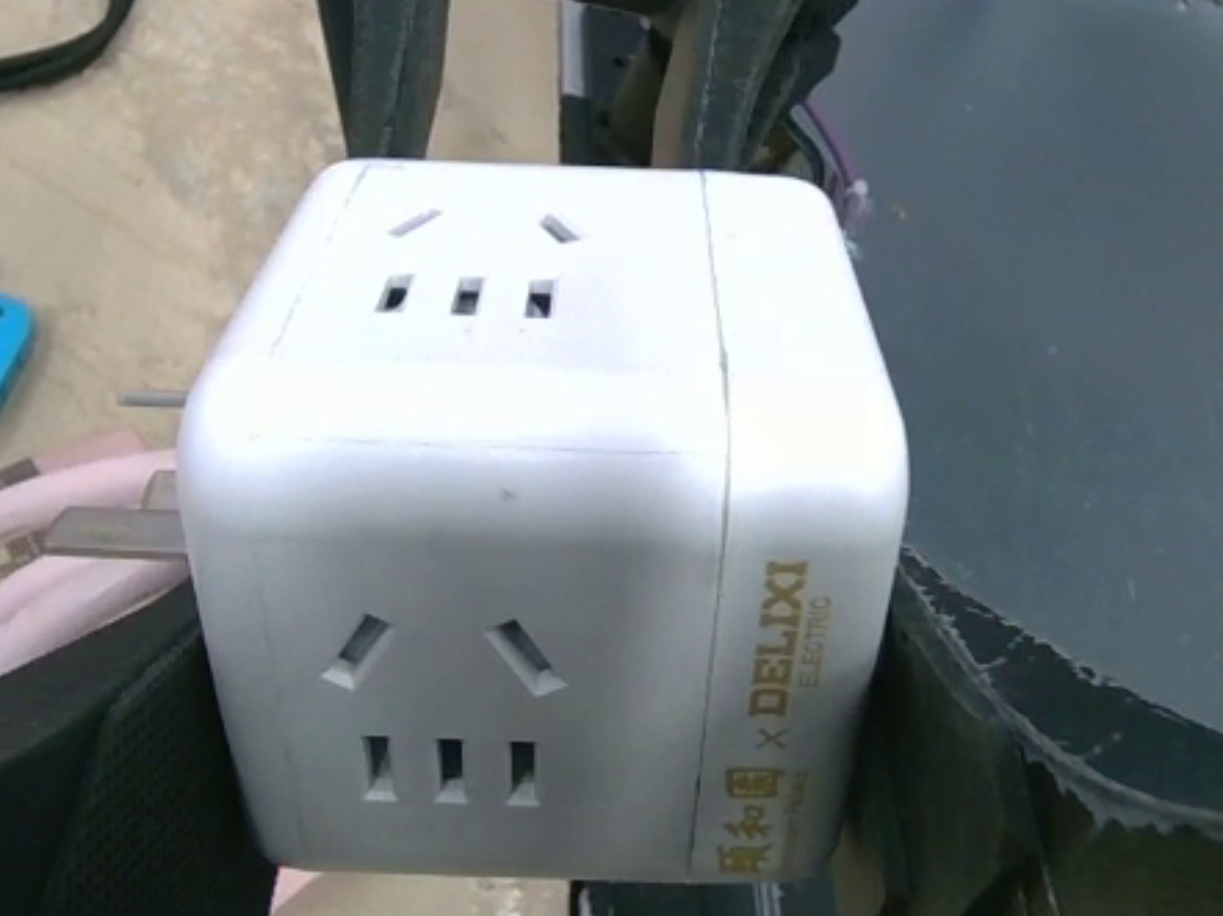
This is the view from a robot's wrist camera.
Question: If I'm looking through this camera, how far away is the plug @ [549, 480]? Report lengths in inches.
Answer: 3.5 in

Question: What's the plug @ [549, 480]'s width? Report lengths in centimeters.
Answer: 5.6 cm

